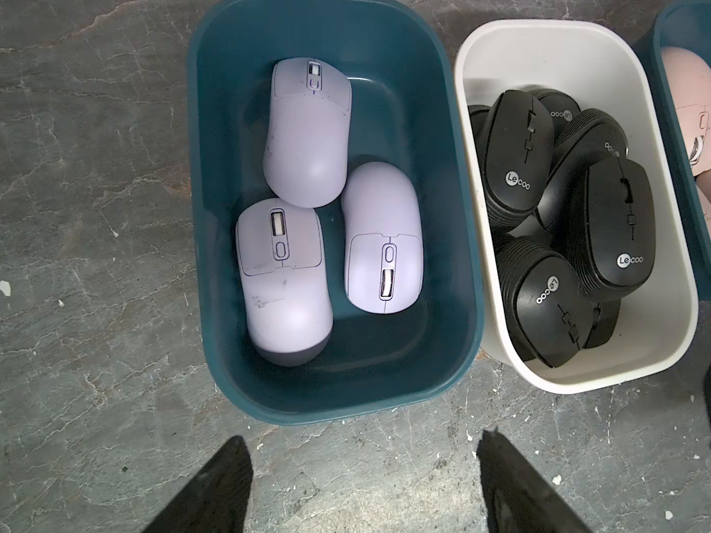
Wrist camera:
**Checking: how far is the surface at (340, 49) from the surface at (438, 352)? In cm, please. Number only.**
21.9

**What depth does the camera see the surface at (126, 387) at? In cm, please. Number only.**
23.5

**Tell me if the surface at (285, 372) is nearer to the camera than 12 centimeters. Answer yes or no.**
no

